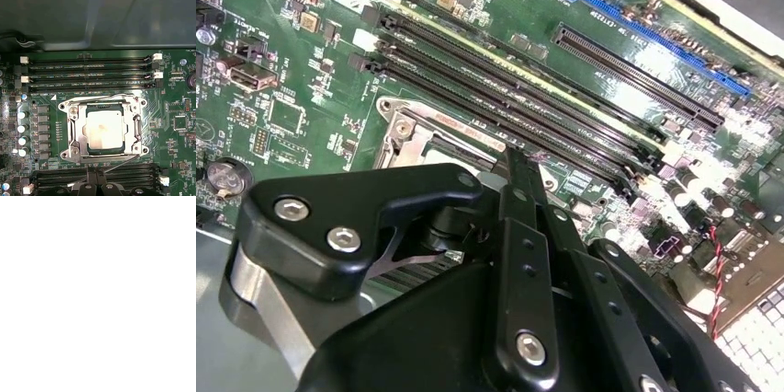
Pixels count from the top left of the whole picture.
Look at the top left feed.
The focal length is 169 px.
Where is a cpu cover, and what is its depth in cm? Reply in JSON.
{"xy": [75, 127], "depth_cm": 18.8}
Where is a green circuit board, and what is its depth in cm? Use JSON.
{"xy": [169, 140], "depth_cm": 19.9}
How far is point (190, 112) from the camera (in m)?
0.20
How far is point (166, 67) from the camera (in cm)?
20.0
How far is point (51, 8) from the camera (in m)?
0.12
